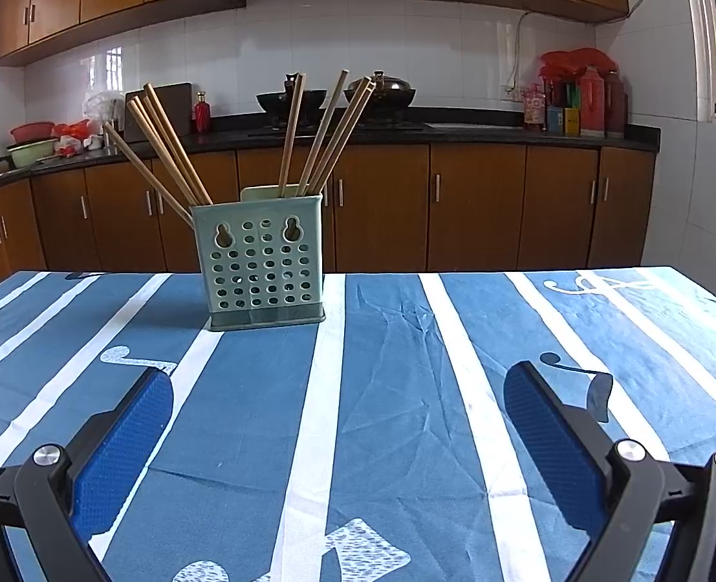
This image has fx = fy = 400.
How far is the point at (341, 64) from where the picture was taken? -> From where the picture was taken, the point at (341, 64) is about 1.80 m away.
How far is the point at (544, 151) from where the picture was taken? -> From where the picture was taken, the point at (544, 151) is about 1.46 m away.
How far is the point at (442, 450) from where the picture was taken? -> From where the picture was taken, the point at (442, 450) is about 0.27 m away.
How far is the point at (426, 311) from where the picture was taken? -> From where the picture was taken, the point at (426, 311) is about 0.47 m away.
